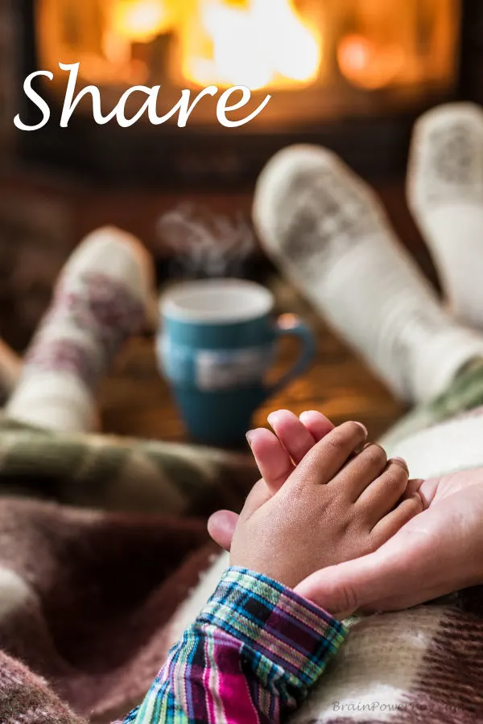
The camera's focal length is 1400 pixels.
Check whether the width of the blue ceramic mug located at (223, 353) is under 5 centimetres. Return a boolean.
false

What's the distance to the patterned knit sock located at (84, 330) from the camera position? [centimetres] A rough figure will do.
approximately 109 centimetres

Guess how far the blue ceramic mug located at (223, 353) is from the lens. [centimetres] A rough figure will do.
approximately 90 centimetres

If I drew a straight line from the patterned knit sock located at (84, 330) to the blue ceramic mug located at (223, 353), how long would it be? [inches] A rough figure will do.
approximately 9 inches

